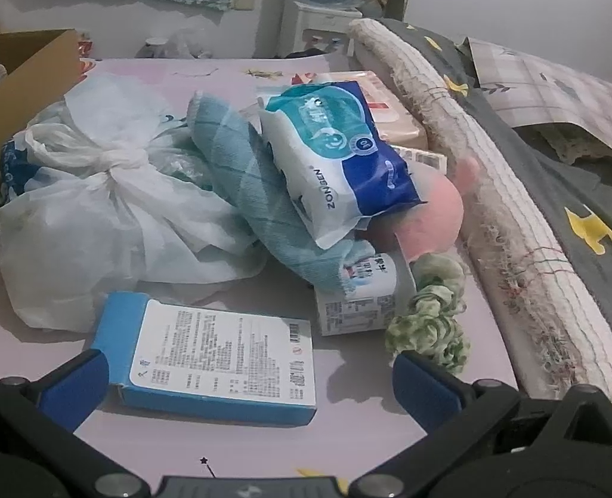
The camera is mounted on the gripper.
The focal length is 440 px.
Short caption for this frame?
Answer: Gripper over a cluttered pink surface
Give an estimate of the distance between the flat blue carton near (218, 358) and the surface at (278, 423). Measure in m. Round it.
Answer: 0.05 metres.
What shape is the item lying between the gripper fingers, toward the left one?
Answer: It's a flat rectangular box.
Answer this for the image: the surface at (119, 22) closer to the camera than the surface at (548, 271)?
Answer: No.
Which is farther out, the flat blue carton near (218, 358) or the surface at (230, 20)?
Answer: The surface at (230, 20).
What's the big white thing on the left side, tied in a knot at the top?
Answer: A plastic bag
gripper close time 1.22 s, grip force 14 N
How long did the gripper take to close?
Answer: It took 1.22 s to close.
